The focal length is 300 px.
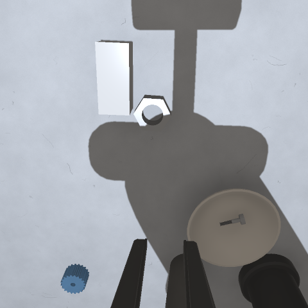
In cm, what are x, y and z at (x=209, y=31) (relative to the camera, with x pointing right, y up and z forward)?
(6.3, 13.7, 33.0)

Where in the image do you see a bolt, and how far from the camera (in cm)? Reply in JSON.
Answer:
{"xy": [235, 221], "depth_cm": 40.7}

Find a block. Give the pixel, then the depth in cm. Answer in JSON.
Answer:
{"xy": [114, 77], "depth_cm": 31.5}

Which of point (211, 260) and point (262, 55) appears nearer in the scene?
point (262, 55)

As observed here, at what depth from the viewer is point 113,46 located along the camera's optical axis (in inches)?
11.97

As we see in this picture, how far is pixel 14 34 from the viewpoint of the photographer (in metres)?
0.340

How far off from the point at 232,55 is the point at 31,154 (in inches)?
11.03

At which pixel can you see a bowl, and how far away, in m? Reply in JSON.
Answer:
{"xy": [235, 235], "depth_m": 0.427}

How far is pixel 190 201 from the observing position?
0.414 meters

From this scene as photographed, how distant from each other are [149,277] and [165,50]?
33.8cm

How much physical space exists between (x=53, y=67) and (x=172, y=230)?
0.882 ft

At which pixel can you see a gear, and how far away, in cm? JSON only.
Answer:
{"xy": [74, 278], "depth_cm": 44.3}

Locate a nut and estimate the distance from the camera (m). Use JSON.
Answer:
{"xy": [150, 123], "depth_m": 0.359}

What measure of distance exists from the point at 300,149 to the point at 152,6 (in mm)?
252

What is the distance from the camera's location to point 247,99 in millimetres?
357

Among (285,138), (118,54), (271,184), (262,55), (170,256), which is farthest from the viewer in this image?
(170,256)

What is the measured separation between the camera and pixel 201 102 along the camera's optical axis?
0.360 m

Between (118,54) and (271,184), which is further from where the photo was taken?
(271,184)

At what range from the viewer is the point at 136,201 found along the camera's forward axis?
0.417 m

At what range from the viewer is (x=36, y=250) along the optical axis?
455 mm

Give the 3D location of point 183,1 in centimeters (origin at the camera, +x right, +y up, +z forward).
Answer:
(3.2, 16.5, 32.0)

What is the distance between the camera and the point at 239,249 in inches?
16.58
